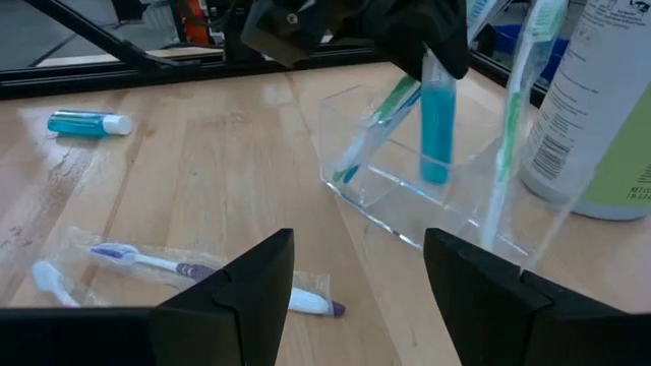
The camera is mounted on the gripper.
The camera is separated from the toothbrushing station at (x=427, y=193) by 0.298m.
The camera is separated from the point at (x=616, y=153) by 0.232m.
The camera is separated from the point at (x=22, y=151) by 0.358m.
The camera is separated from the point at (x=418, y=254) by 0.244m.
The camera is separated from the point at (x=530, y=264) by 0.236m.
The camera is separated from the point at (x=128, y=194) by 0.300m.
